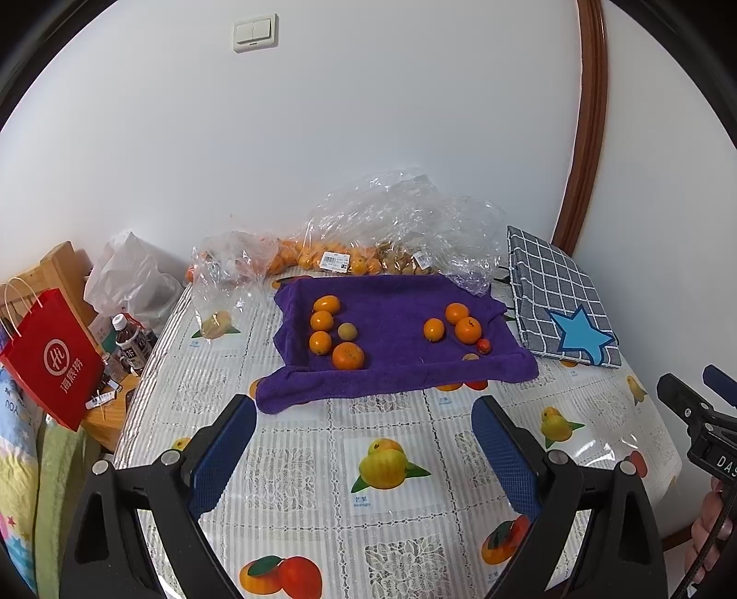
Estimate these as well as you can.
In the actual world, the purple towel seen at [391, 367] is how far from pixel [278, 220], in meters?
Approx. 0.444 m
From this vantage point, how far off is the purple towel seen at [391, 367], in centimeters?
Approx. 34.3 cm
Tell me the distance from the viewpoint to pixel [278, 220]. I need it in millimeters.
Approx. 598 mm
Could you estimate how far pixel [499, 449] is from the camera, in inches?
Approx. 3.3 in
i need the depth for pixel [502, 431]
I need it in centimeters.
Approx. 8.4 cm
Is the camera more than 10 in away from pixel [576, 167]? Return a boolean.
True
